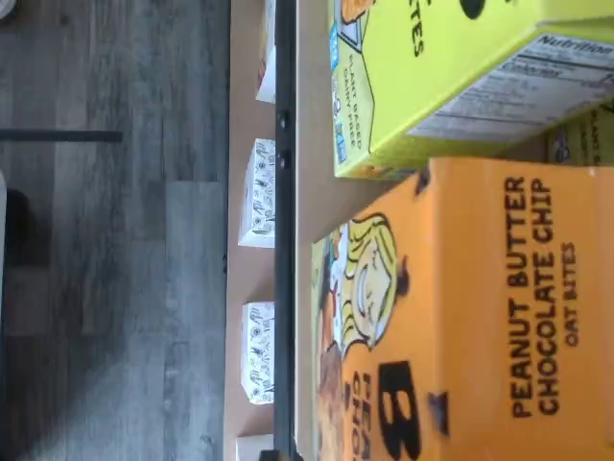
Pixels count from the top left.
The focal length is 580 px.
**Depth comparison between the spot at pixel (299, 214) and the spot at pixel (434, 109): which is farther? Answer in JSON.**
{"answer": "spot at pixel (299, 214)"}

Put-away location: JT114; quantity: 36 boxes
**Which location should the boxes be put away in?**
They should go in location JT114.

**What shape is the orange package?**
It is a rectangular box with flat sides.

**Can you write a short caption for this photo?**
Snack boxes and small white patterned boxes on a shelf above a wood-look floor.

**So how far is the green carton at (432, 77) from the spot at pixel (118, 374)? Measure in cm. Answer in JSON.**
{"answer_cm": 85.8}

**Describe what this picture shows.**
A sideways view of shelving shows an orange box of peanut butter chocolate chip oat bites beside a yellow-green box, with small white patterned boxes past a black rail and a grey wood-look floor beyond.

